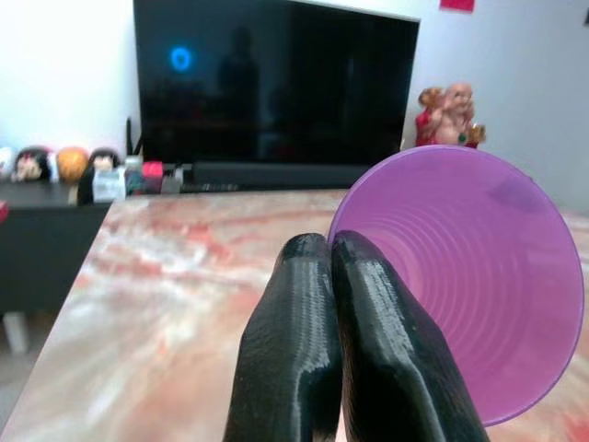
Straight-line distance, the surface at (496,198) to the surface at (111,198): 115.1 cm.
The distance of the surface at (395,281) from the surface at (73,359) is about 28.8 cm.
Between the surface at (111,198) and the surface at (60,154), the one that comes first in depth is the surface at (111,198).
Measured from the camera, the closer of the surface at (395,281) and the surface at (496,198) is the surface at (395,281).
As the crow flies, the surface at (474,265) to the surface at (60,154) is 144.1 cm.
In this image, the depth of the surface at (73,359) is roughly 27.4 cm.
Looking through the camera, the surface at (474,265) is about 13.6 cm away.
